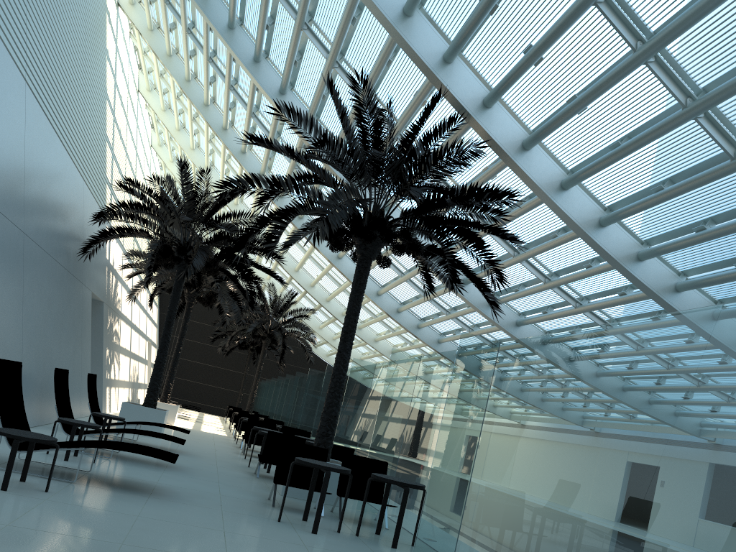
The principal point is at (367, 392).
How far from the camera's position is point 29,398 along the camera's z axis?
10924 millimetres

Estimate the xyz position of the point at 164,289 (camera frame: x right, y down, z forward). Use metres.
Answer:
(-6.11, -3.10, 18.81)

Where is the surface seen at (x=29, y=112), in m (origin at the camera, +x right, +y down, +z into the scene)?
(-5.78, -4.77, 10.68)

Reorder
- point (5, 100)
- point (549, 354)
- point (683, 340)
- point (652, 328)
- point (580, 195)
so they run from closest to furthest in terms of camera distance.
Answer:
point (683, 340), point (652, 328), point (549, 354), point (5, 100), point (580, 195)

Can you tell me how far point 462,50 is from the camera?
1040 centimetres

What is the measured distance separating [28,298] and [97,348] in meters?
7.90

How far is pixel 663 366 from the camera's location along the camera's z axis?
15.2 feet

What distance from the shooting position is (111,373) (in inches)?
786

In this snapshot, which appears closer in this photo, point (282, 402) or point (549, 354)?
point (549, 354)

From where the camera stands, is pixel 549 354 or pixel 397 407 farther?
pixel 397 407

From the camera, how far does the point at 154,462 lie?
10.1 meters

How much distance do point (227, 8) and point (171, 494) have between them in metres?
13.4

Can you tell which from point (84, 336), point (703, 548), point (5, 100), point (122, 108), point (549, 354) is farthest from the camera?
point (122, 108)

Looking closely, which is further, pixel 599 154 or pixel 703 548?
pixel 599 154

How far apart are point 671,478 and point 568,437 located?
1.35 meters

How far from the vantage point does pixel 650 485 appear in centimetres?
448

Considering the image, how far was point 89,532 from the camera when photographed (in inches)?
196

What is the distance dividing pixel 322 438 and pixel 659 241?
6865 mm

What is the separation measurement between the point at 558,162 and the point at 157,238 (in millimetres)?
9809

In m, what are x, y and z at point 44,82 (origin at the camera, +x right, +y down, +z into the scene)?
(-6.01, -5.78, 11.66)

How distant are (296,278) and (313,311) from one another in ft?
5.67

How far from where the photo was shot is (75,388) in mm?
14699

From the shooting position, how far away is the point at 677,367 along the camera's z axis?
449 cm
